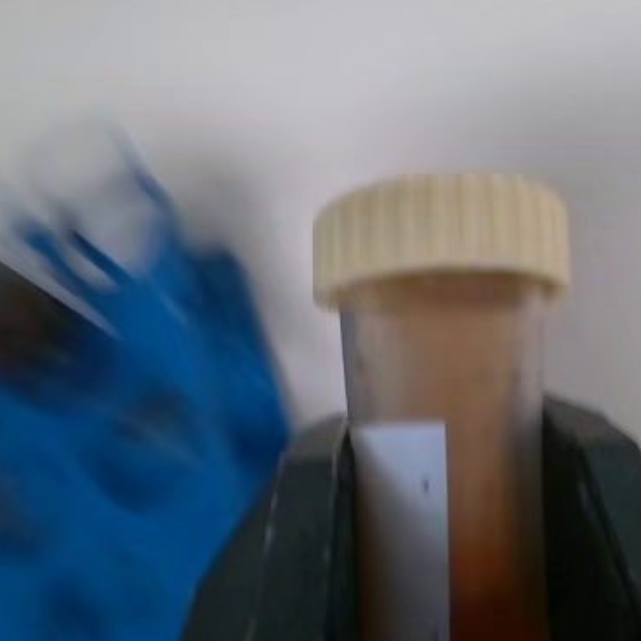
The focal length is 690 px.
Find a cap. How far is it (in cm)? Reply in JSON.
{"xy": [410, 224], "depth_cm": 7.5}
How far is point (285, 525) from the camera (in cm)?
6.8
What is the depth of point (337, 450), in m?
0.08
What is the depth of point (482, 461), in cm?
7.7
